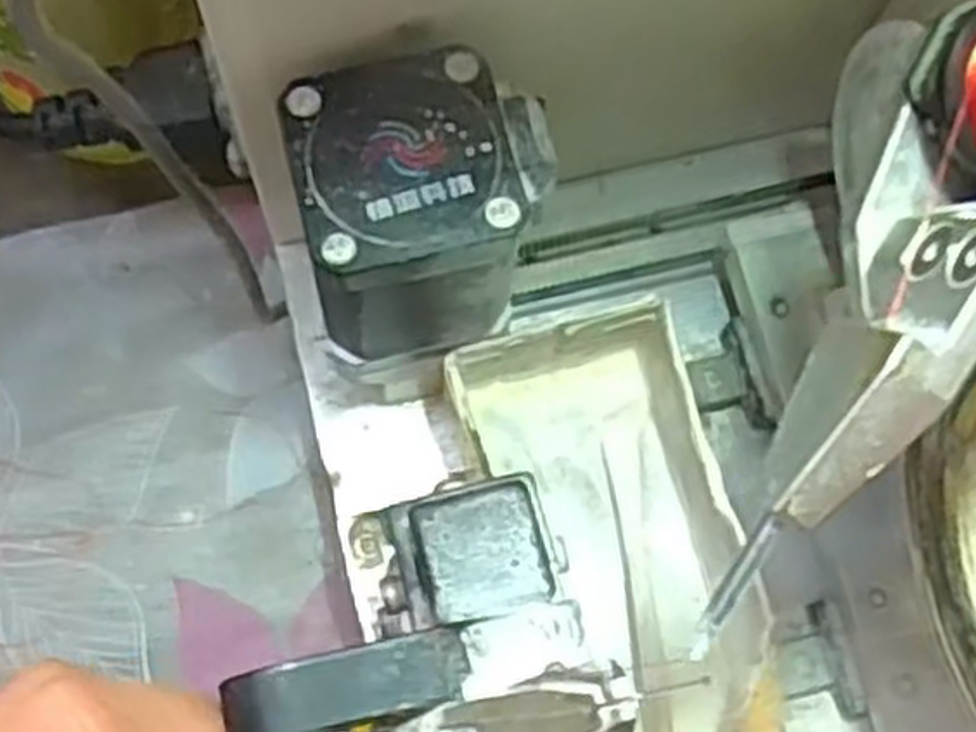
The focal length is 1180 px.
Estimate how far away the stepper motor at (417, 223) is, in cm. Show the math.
Edge pixels: (400, 56), (461, 346)
True size ≈ 6.2 cm
Size in pixels = √((461 - 400)² + (346 - 56)²) = 296 px
Depth = focal length × true size / size in pixels = 1180 × 6.2 / 296 = 24.7 cm
